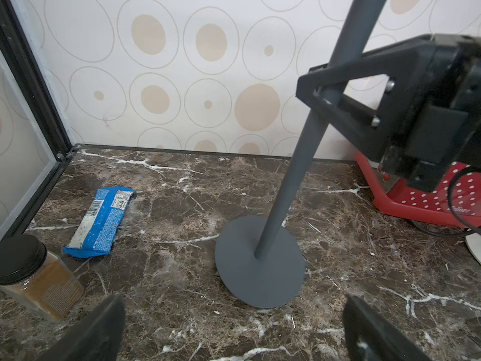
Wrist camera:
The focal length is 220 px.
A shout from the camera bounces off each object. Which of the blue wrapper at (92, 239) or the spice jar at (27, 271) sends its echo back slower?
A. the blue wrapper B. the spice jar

A.

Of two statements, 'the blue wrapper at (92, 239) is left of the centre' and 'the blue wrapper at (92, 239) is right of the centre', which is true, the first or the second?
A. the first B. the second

A.

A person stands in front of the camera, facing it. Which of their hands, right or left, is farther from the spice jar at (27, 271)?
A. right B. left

B.

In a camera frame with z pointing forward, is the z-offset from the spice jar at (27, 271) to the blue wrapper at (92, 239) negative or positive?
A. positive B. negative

A.

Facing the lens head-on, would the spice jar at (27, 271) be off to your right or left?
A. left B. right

B.

